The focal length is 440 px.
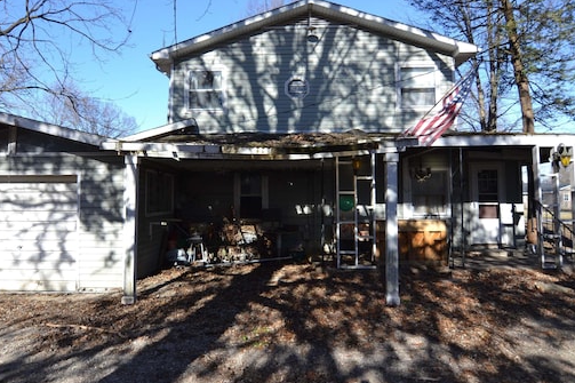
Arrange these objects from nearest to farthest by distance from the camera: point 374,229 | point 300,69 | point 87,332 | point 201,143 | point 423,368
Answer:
point 423,368 < point 87,332 < point 201,143 < point 374,229 < point 300,69

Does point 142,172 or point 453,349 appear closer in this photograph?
point 453,349

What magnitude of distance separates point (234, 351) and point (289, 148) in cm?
367

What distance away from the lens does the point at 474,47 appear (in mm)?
11491

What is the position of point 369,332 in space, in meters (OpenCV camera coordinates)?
(1.11, 1.90, 6.07)

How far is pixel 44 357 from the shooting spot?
205 inches

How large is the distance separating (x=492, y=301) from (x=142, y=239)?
6.86 m

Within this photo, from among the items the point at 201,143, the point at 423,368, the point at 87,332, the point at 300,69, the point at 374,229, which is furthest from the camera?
the point at 300,69

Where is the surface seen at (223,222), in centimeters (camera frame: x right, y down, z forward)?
(-169, 80, 1141)

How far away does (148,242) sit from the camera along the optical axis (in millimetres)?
9847

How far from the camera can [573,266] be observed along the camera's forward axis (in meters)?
9.42

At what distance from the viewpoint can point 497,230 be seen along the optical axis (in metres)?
12.1

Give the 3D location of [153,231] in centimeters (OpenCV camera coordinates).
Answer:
(-322, 96, 1035)

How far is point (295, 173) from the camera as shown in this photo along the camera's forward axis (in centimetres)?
1199

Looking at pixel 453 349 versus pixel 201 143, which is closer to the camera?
pixel 453 349

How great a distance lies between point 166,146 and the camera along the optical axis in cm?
759

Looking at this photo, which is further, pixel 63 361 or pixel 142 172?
pixel 142 172

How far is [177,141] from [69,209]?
2689mm

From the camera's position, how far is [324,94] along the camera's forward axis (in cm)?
1183

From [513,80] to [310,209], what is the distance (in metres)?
9.72

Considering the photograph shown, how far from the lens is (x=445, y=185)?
38.7 ft

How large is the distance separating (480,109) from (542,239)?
14068 millimetres

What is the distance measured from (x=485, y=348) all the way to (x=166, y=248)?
7926 millimetres
